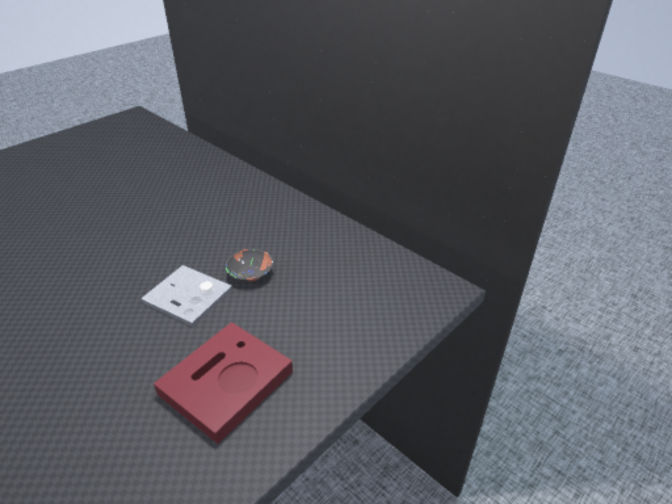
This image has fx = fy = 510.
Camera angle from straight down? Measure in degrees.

52°

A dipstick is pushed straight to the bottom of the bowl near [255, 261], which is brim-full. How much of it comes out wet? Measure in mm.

21mm

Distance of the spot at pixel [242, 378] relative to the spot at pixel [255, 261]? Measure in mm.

272mm

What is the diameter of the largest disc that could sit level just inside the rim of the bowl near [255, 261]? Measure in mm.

79mm

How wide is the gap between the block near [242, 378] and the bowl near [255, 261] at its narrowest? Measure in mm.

100mm

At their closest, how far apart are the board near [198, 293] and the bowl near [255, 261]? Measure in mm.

14mm

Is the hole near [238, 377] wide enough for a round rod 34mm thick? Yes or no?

Yes

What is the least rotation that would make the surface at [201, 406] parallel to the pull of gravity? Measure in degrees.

90°

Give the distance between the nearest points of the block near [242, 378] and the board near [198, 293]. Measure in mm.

61mm

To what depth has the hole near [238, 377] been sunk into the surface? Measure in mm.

5mm

